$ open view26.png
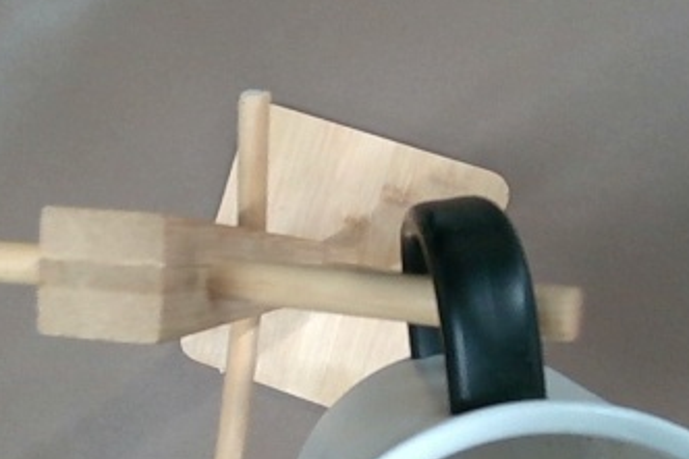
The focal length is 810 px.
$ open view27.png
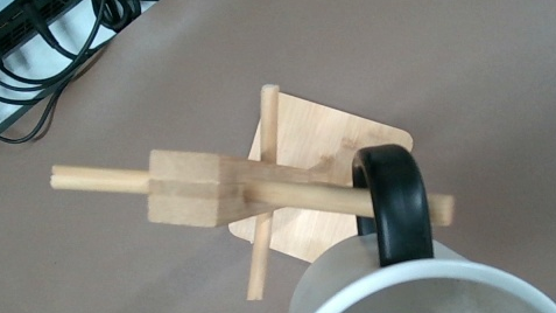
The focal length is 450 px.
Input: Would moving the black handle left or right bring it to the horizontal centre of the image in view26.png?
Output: Left.
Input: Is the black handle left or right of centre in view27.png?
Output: Right.
